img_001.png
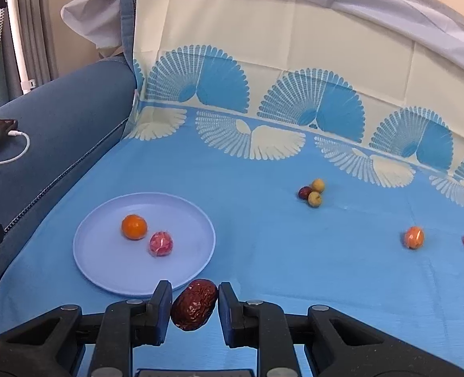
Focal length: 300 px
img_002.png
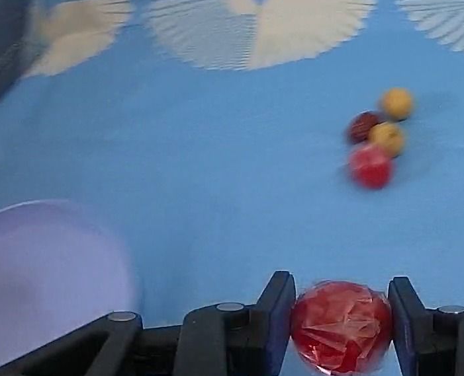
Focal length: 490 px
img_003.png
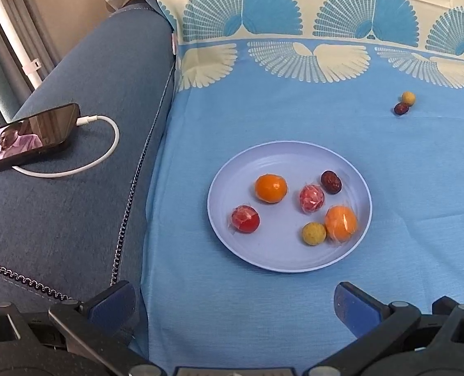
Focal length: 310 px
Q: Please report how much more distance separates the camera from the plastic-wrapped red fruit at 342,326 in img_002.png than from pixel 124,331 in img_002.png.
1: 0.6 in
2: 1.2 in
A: 2
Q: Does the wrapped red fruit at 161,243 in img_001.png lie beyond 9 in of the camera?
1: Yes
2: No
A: 1
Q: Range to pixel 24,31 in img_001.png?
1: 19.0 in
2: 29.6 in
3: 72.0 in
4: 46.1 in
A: 2
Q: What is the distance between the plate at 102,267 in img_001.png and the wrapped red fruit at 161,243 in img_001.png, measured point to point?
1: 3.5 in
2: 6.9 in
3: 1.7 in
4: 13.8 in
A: 1
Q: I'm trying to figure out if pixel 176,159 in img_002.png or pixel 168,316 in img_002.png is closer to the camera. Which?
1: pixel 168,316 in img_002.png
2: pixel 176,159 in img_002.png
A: 1
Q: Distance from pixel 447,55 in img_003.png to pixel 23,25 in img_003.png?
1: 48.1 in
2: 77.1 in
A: 1
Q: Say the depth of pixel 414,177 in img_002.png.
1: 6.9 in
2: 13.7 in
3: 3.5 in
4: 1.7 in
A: 2
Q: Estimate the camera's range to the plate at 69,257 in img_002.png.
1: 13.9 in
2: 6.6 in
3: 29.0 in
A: 1
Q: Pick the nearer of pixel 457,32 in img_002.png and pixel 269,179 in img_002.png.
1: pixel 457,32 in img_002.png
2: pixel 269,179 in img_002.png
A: 2
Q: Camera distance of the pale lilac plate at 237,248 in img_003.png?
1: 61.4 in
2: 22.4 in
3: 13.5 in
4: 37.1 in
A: 3
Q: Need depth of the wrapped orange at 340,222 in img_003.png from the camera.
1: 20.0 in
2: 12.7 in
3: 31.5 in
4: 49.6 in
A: 2
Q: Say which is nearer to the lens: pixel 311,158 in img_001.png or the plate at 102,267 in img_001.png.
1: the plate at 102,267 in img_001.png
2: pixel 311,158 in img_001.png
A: 1
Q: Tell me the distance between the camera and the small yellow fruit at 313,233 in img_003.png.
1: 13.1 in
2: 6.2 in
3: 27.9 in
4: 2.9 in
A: 1
